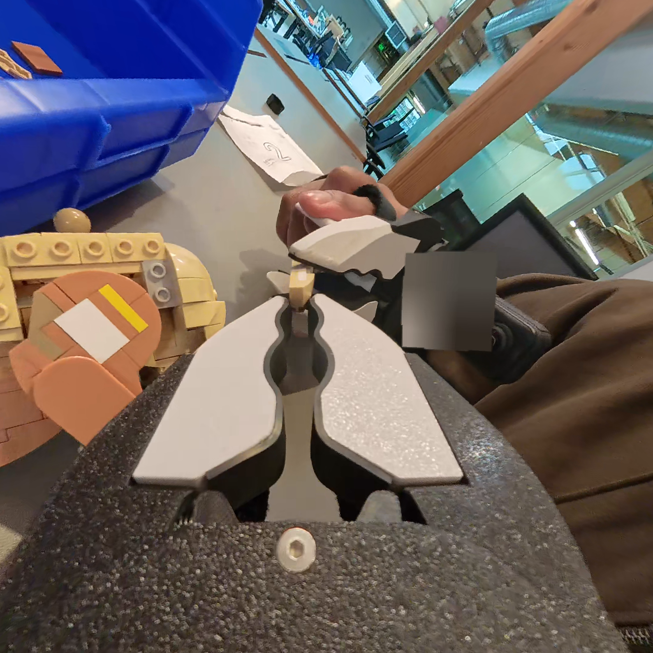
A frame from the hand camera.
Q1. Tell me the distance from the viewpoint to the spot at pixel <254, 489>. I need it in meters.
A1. Around 0.073 m.

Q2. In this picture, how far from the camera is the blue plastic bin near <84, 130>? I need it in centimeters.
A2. I'd estimate 10.5 cm.

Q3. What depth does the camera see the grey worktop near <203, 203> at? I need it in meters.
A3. Close to 0.267 m.

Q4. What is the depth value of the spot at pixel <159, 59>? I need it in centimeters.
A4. I'd say 20.3 cm.

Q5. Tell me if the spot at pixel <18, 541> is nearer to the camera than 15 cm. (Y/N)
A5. Y

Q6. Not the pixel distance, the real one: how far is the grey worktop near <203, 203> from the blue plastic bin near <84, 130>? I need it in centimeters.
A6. 16.7 cm

